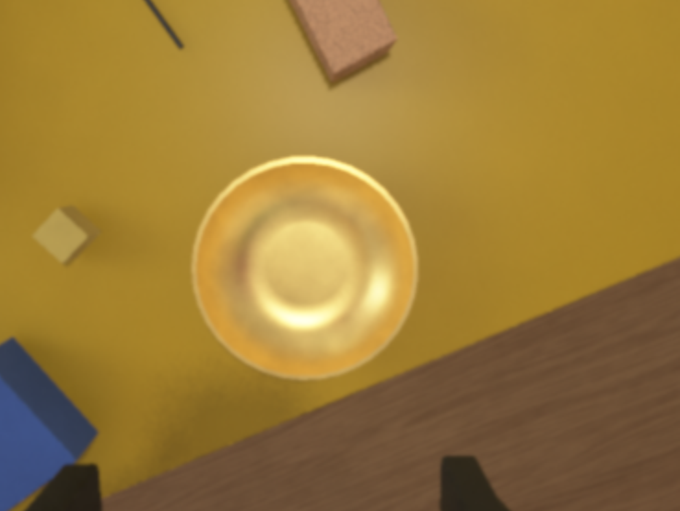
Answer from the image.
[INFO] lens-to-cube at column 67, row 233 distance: 0.410 meters
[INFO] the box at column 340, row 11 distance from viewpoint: 0.377 meters
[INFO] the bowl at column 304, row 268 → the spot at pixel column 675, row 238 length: 0.282 meters
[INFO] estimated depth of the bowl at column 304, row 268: 0.444 meters
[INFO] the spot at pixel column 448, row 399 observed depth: 1.295 meters
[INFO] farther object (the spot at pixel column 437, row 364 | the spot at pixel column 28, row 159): The spot at pixel column 437, row 364
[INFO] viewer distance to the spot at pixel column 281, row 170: 0.408 meters
